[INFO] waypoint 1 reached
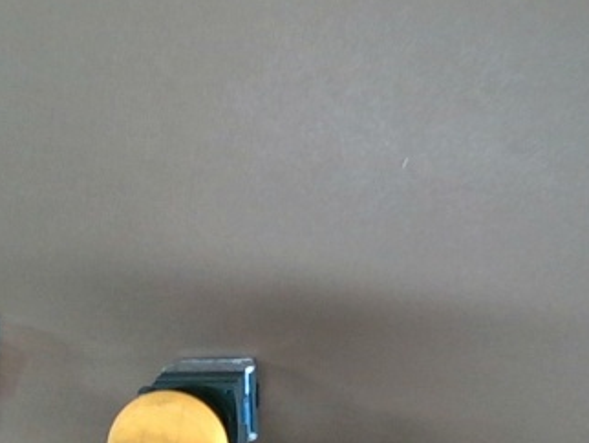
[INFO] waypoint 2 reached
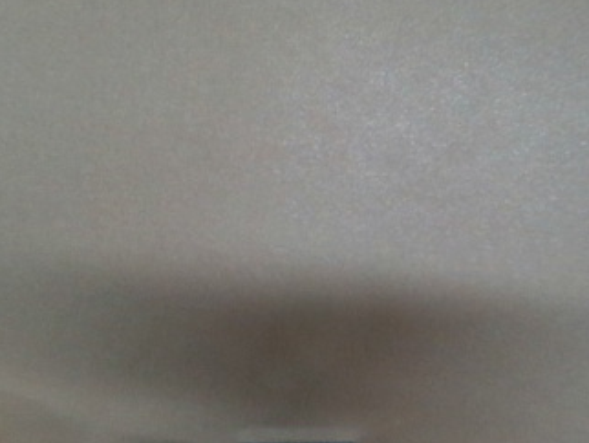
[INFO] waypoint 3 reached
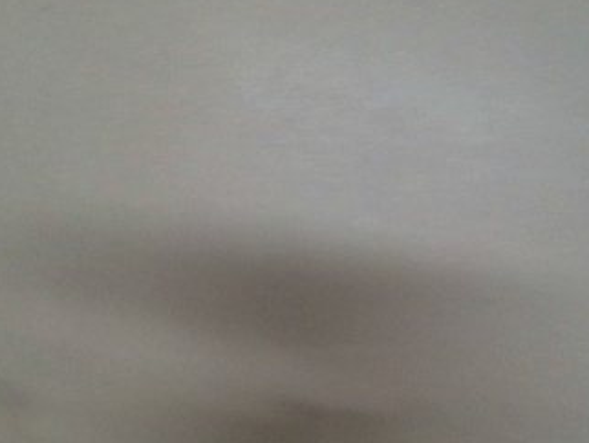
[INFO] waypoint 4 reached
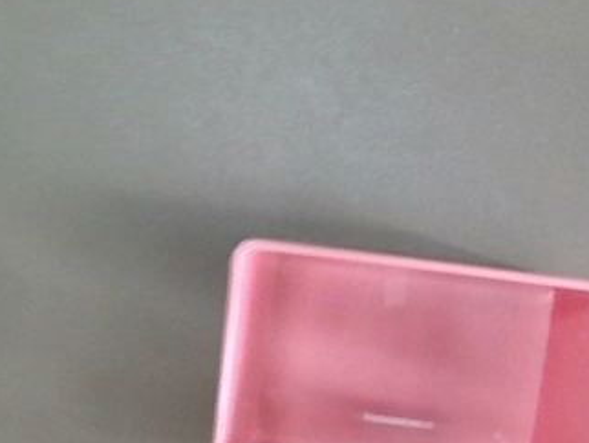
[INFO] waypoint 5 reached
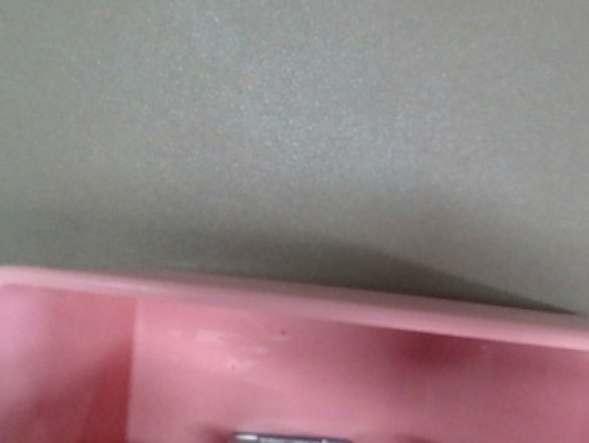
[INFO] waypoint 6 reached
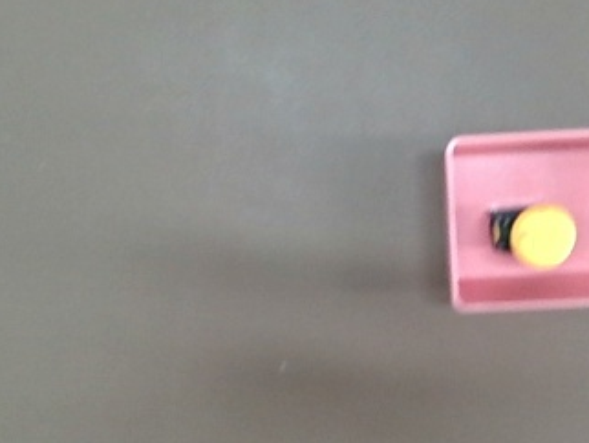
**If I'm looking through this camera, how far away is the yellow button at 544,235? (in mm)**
Close to 423 millimetres.

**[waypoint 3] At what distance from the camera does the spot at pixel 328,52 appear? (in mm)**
Its depth is about 276 millimetres.

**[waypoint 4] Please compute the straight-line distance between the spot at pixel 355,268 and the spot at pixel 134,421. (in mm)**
About 125 millimetres.

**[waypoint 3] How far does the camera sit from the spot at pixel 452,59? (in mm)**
Maybe 273 millimetres.

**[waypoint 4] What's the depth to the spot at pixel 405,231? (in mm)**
It's roughly 313 millimetres from the lens.

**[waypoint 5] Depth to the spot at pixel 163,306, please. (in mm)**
Approximately 195 millimetres.

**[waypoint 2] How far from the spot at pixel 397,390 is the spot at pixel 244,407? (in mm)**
That's roughly 41 millimetres.

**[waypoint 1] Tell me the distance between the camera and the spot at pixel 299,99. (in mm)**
Around 291 millimetres.

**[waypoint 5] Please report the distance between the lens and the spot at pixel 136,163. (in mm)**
Around 195 millimetres.

